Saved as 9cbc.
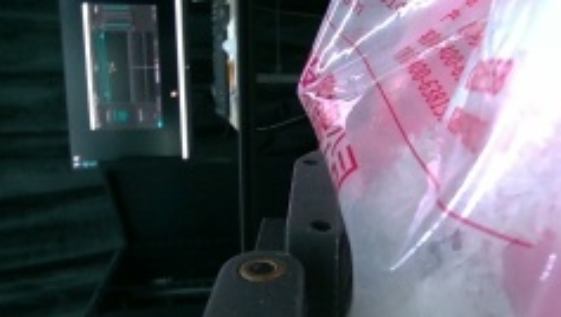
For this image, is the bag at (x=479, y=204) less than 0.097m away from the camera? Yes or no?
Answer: Yes
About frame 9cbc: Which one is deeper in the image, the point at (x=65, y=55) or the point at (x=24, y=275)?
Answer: Of the point at (x=24, y=275) and the point at (x=65, y=55), the more remote from the camera is the point at (x=24, y=275).
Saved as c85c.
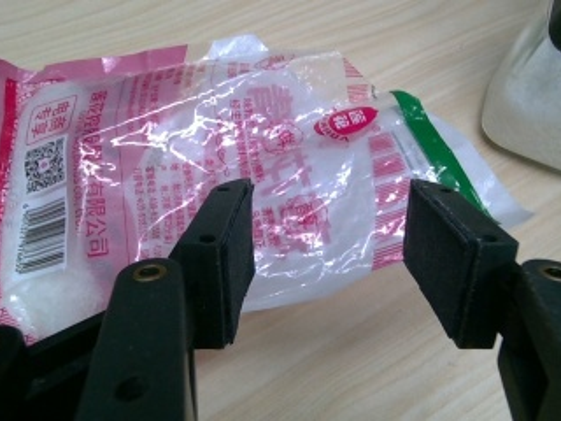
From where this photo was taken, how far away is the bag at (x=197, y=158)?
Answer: The bag at (x=197, y=158) is at a depth of 0.18m.
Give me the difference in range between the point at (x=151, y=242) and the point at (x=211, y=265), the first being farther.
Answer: From the camera, the point at (x=151, y=242) is more distant than the point at (x=211, y=265) by 0.08m.
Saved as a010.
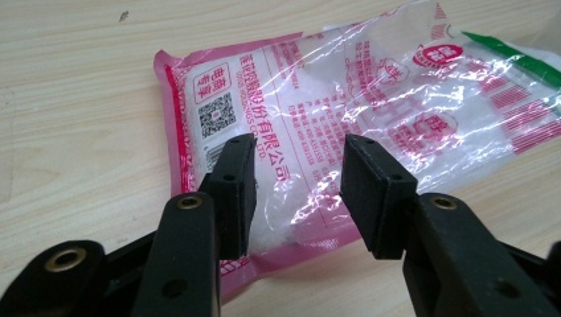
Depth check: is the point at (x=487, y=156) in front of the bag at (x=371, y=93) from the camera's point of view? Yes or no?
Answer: Yes
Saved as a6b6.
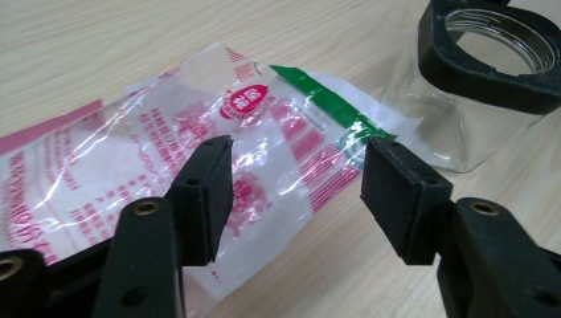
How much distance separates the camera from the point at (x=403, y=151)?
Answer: In this image, the depth of the point at (x=403, y=151) is roughly 0.09m.
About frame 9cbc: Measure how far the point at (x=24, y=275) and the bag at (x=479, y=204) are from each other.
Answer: The estimated distance from the bag at (x=479, y=204) to the point at (x=24, y=275) is 2.69m.
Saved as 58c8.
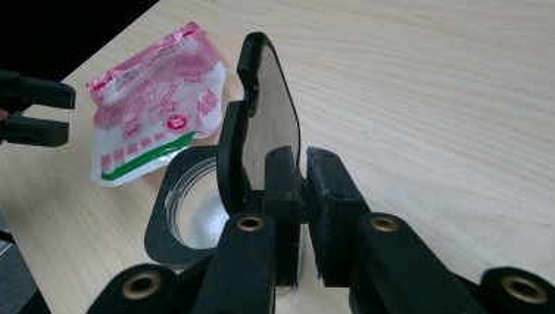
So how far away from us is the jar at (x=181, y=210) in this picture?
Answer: The jar at (x=181, y=210) is at a depth of 0.20m.
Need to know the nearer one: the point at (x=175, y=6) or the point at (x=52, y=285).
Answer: Of the point at (x=175, y=6) and the point at (x=52, y=285), the camera is closer to the point at (x=52, y=285).
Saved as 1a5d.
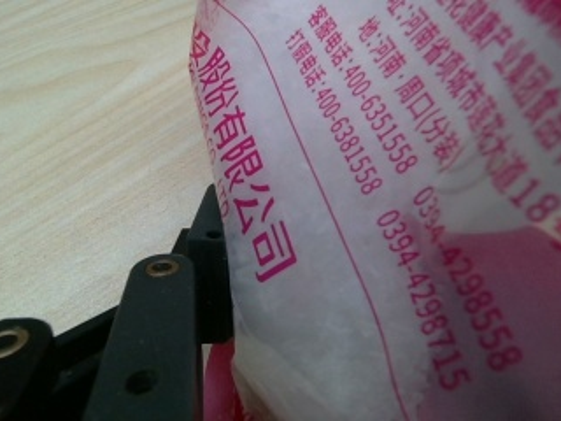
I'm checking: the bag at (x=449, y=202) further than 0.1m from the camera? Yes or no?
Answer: No
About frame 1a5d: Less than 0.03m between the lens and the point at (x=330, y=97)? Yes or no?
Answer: No
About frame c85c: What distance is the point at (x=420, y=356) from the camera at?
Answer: The camera's distance to the point at (x=420, y=356) comes out to 0.16m.
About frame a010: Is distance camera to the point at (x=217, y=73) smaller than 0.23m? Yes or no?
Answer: Yes
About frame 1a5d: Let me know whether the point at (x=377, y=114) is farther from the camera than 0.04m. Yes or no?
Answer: Yes
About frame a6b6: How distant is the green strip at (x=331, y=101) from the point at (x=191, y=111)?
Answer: The distance from the point at (x=191, y=111) to the green strip at (x=331, y=101) is 0.07m.
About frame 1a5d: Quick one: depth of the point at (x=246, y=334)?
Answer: From where the picture was taken, the point at (x=246, y=334) is about 0.07m away.
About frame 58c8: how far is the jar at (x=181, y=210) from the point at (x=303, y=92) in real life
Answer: The estimated distance from the jar at (x=181, y=210) to the point at (x=303, y=92) is 0.18m.
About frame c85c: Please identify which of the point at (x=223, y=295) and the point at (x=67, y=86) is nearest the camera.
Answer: Of the point at (x=223, y=295) and the point at (x=67, y=86), the lower depth value goes to the point at (x=223, y=295).
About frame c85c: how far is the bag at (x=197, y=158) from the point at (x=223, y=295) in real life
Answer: Going straight from the point at (x=223, y=295) to the bag at (x=197, y=158) covers 0.11m.
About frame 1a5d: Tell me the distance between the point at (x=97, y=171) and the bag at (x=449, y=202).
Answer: The actual distance between the point at (x=97, y=171) and the bag at (x=449, y=202) is close to 0.11m.
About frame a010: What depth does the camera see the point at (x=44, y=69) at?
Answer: The estimated depth of the point at (x=44, y=69) from the camera is 0.21m.
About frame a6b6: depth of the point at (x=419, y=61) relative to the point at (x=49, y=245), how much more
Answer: With the point at (x=49, y=245) set to zero depth, the point at (x=419, y=61) sits at 0.03m.
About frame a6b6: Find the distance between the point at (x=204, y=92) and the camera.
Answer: Relative to the camera, the point at (x=204, y=92) sits at a depth of 0.16m.
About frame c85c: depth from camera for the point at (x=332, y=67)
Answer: Along the camera's viewing axis, the point at (x=332, y=67) is 0.18m out.
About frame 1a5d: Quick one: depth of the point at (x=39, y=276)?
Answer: By my estimate, the point at (x=39, y=276) is 0.11m from the camera.
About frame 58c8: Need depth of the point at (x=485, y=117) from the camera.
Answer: The image puts the point at (x=485, y=117) at a depth of 0.25m.
